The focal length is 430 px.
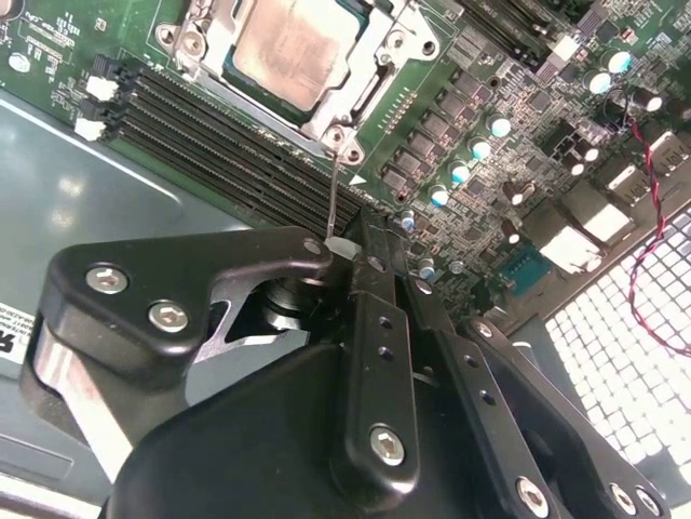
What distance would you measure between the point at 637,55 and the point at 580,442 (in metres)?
0.166

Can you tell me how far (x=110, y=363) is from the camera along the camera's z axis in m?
0.067

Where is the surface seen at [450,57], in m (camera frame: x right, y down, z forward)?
(0.045, -0.083, 0.178)

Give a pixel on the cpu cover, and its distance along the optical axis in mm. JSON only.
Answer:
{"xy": [367, 76], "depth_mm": 178}

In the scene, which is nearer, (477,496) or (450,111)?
(477,496)

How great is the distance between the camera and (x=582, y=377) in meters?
0.174

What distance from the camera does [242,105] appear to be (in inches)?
7.51

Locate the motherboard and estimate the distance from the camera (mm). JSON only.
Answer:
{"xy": [518, 162], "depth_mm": 201}

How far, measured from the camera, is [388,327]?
0.302 feet

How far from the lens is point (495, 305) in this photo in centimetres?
21.8

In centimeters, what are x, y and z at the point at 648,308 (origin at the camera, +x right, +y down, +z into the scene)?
(11.8, 2.0, 16.4)

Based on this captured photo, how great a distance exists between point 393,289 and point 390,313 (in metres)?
0.018

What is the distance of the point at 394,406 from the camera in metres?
0.070

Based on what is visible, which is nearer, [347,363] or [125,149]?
[347,363]

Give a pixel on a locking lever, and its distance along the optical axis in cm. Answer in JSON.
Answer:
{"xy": [333, 200], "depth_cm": 21.1}

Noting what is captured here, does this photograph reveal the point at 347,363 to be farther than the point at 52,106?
No

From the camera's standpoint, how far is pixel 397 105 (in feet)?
0.621

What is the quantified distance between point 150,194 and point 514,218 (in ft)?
0.594

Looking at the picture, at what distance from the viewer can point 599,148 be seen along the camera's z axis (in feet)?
0.636

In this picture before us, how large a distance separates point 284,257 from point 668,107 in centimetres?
18.4
